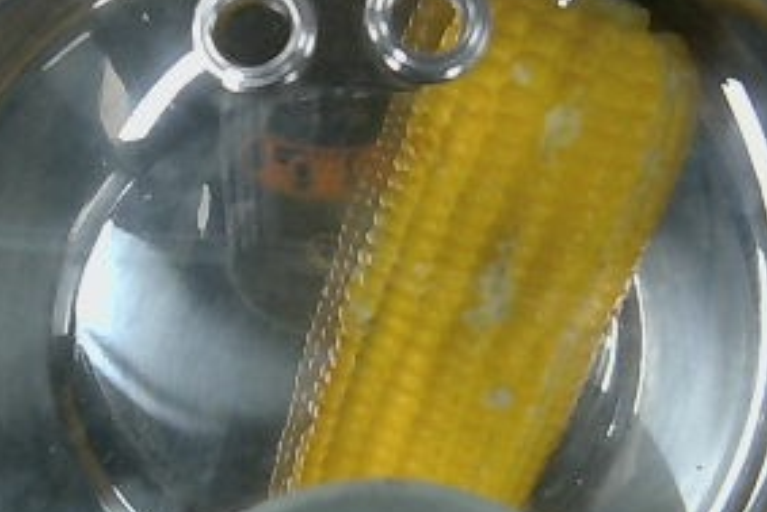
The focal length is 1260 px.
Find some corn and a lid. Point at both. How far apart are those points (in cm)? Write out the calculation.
Corn: pixel (486, 261), depth: about 22.2 cm
Lid: pixel (342, 107), depth: about 22.2 cm
Gap in the image plane: about 3.7 cm
Depth gap = 22.2 - 22.2 = 0.0 cm
Straight-line distance = sqrt(gap in the image plane^2 + depth gap^2) = sqrt(3.7^2 + 0.0^2) = 3.7 cm
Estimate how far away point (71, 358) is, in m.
0.245
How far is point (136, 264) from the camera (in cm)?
23.8
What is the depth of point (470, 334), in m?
0.224
